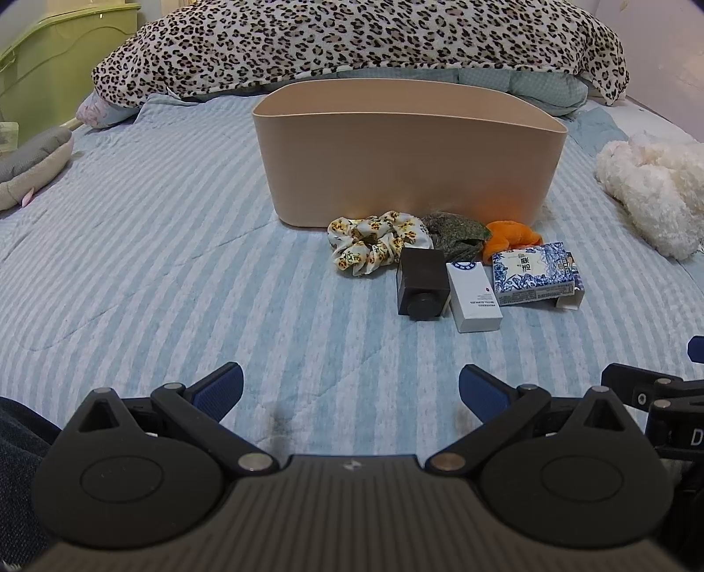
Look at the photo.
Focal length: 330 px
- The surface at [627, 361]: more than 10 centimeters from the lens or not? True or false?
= true
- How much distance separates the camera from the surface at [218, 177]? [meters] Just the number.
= 0.387
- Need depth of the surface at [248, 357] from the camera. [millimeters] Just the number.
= 210
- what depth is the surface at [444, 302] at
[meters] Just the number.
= 0.224
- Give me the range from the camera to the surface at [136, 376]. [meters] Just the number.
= 0.194
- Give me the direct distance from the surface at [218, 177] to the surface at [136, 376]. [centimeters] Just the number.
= 28.3
